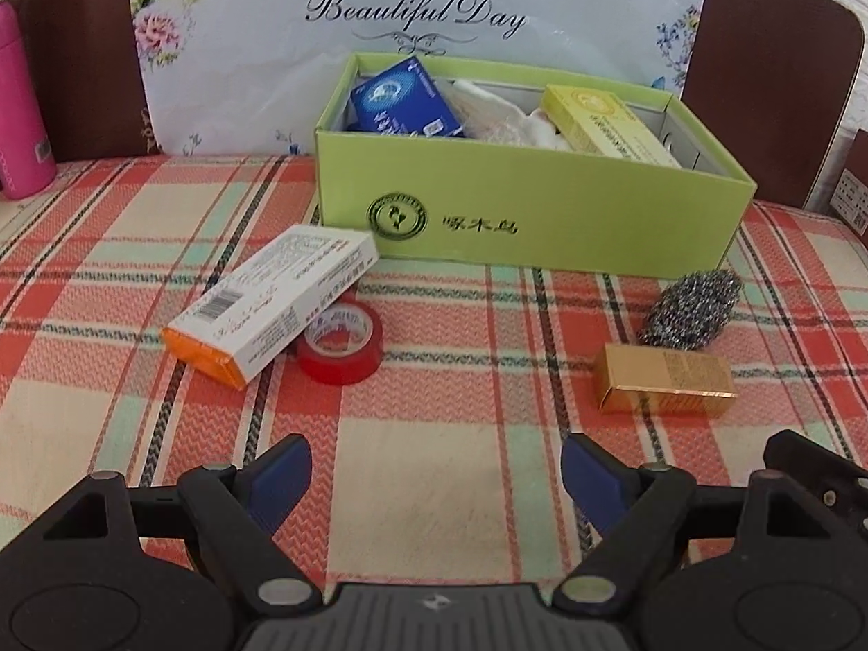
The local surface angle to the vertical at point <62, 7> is 5 degrees.
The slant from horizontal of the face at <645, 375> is 4 degrees.
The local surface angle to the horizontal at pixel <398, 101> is 32 degrees.
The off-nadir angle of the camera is 43 degrees.
